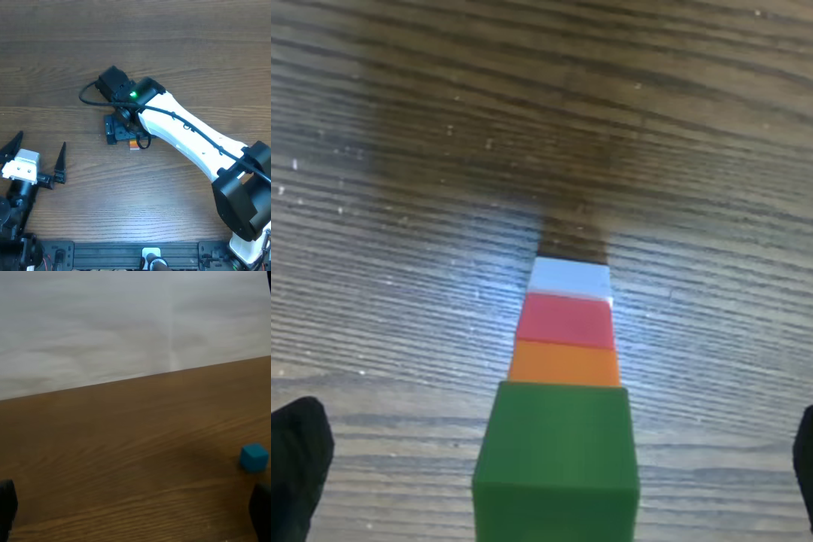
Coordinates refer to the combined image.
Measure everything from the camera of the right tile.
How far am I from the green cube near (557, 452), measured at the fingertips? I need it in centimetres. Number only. 1.0
